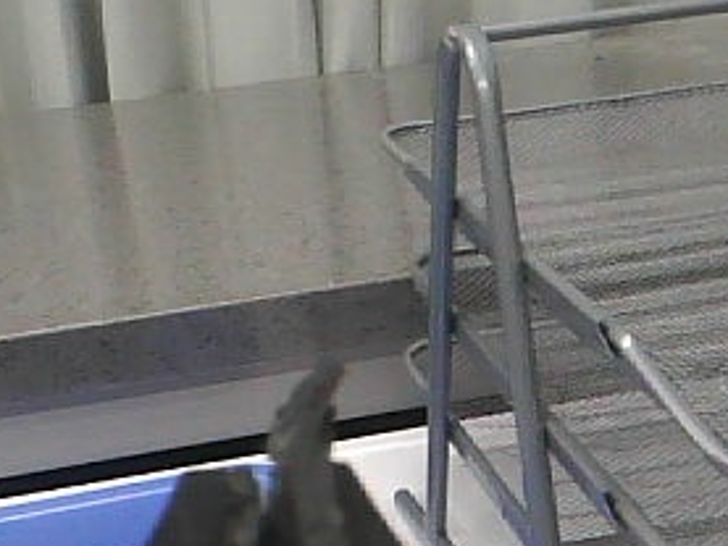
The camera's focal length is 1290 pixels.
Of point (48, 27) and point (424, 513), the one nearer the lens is point (424, 513).
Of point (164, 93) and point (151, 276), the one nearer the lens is point (151, 276).
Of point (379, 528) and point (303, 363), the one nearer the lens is point (379, 528).
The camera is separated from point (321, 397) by fourteen centimetres.
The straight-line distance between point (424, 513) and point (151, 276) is twenty-two centimetres.
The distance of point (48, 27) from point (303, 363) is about sixty-two centimetres.
